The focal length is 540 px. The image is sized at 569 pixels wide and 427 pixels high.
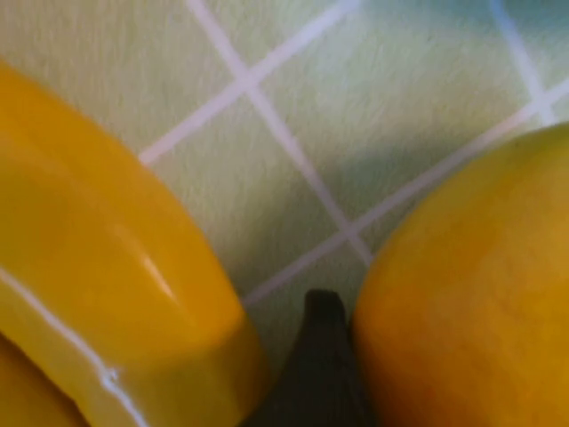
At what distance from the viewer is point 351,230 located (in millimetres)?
116

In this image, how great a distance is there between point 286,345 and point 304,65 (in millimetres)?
63

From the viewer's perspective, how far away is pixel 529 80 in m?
0.106

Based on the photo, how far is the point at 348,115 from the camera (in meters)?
0.106

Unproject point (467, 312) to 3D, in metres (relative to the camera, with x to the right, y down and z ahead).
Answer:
(0.026, 0.013, 0.076)

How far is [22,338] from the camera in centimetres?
9.3

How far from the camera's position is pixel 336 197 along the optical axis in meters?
0.113

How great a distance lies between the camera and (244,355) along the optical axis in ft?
0.337

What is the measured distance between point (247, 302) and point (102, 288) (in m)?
0.039

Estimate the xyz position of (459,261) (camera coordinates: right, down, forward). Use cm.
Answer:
(2.6, 0.6, 8.0)

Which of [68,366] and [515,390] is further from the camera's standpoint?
[68,366]

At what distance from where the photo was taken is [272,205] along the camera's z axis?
11.3 centimetres

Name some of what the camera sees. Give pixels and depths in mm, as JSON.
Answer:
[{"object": "banana", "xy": [108, 294], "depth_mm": 91}, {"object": "mango", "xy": [471, 294], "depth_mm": 77}]

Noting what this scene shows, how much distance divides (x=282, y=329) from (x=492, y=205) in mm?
61

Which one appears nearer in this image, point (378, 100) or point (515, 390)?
point (515, 390)

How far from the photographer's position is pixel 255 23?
100 mm

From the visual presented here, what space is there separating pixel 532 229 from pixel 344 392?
0.113 ft

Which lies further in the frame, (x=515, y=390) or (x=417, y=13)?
(x=417, y=13)
